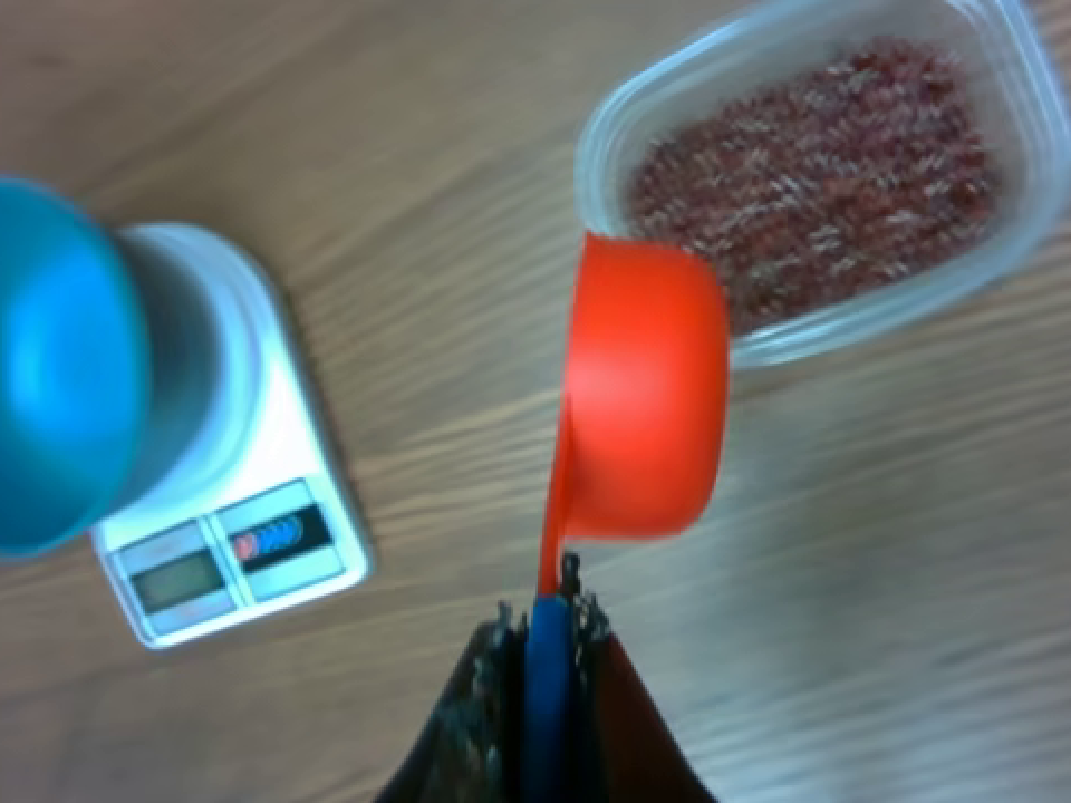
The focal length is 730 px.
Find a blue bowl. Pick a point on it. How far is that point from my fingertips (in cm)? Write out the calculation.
Where the fingertips would meet: at (566, 664), depth: about 9.5 cm
Blue bowl: at (5, 346), depth: about 38.1 cm
Ahead = object depth - fingertip depth = 38.1 - 9.5 = 28.6 cm
Right of the fingertips: about -29.8 cm
Down from the fingertips: about -6.2 cm
Distance = sqrt(ahead^2 + right^2 + down^2) = sqrt(28.6^2 + (-29.8)^2 + (-6.2)^2) = 41.8 cm
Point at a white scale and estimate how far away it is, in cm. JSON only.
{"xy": [233, 543], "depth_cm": 38.8}
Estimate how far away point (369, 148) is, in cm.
37.6
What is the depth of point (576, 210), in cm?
34.8
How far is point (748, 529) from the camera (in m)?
0.334
